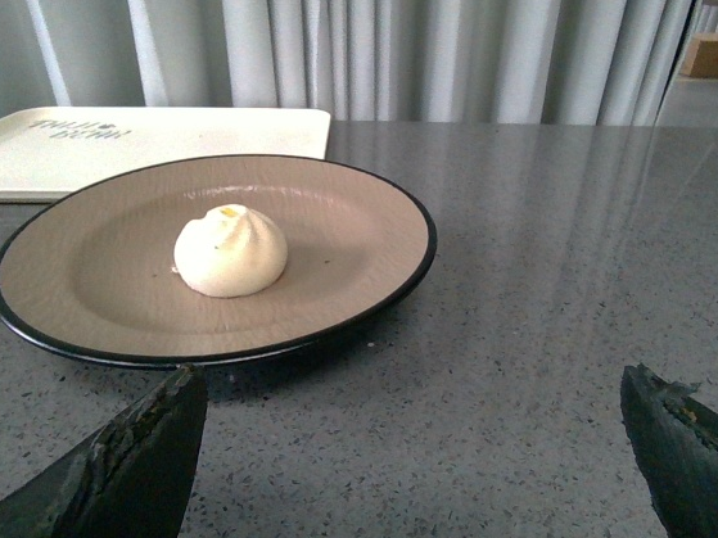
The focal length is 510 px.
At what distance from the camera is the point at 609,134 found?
63.0cm

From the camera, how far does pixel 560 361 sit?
0.260m

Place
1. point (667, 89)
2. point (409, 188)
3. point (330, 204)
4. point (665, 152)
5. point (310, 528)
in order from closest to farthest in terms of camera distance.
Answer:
1. point (310, 528)
2. point (330, 204)
3. point (409, 188)
4. point (665, 152)
5. point (667, 89)

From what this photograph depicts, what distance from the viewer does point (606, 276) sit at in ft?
1.101

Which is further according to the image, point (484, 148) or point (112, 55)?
point (112, 55)

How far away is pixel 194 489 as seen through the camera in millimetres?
195

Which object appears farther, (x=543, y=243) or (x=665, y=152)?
(x=665, y=152)

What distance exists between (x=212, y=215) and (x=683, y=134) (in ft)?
2.034

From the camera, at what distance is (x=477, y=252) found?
0.361 metres

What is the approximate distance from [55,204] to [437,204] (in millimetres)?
278

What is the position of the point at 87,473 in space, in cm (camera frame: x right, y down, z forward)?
(-3.7, 2.8, 7.0)

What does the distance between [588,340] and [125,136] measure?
0.534m

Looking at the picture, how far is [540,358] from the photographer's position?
262 millimetres

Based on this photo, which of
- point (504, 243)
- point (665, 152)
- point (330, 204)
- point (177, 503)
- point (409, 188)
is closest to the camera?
point (177, 503)

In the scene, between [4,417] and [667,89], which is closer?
[4,417]

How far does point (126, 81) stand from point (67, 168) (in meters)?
0.247

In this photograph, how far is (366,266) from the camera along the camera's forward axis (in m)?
0.274

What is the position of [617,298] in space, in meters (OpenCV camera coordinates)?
(0.159, 0.018, 0.313)

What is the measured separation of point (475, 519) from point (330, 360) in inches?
4.09

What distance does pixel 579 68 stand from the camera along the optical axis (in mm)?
638

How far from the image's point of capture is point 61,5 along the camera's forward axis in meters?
0.610

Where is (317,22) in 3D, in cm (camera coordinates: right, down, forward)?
(-4.8, -28.9, 59.4)

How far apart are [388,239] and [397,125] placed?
394 millimetres
